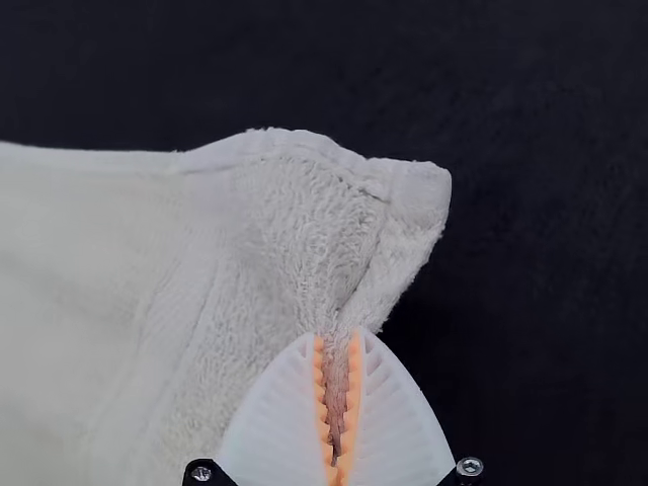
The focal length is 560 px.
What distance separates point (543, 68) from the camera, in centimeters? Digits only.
17.4
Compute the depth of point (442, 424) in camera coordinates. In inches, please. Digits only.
5.6
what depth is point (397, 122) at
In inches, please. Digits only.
7.2
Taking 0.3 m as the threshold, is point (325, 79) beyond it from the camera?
No.
